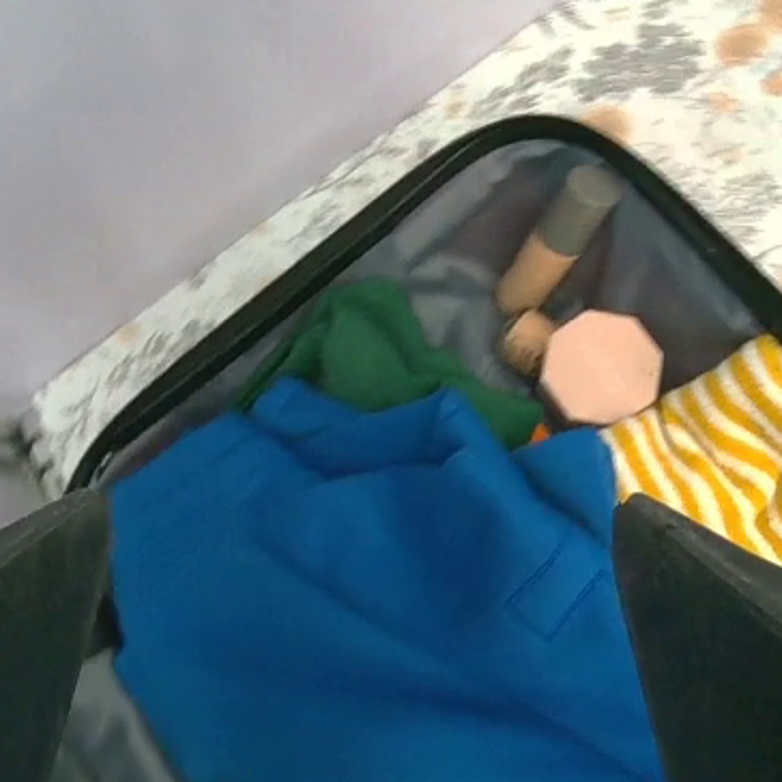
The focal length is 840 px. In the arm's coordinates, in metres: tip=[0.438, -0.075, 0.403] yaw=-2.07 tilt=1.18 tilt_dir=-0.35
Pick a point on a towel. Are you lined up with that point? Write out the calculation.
Towel: pixel (742, 447)
Where the gripper would land if it went straight down: (548, 581)
Offset right in the picture ≈ 0.086 m
Offset up in the picture ≈ 0.068 m
Picture right, in the arm's axes = (cos(yaw), sin(yaw)) = (cos(-2.07), sin(-2.07)) = (-0.479, -0.878)
Picture up, in the arm's axes = (-sin(yaw), cos(yaw)) = (0.878, -0.479)
Move = offset right · picture right + offset up · picture up = 0.086 · (-0.479, -0.878) + 0.068 · (0.878, -0.479) = (0.019, -0.108) m
Goal = tip + move = (0.438, -0.075) + (0.019, -0.108) = (0.457, -0.183) m
Length of the move = √(0.019² + (-0.108)²) = 0.110 m
Lined up (within 0.02 m)? 0.110 ≥ 0.02, so no
